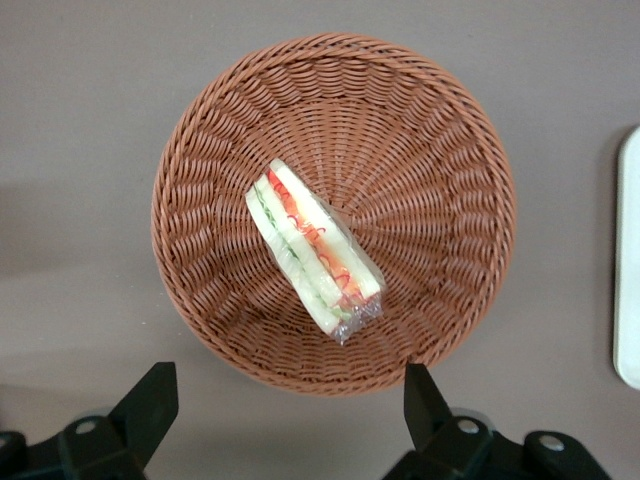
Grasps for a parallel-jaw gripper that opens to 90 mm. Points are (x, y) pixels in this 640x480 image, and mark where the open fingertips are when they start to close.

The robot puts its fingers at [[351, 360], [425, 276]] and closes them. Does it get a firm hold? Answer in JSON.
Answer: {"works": false, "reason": "slips"}

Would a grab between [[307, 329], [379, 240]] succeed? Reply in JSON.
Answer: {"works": true}

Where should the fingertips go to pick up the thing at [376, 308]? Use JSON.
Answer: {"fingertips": [[271, 297], [375, 226]]}

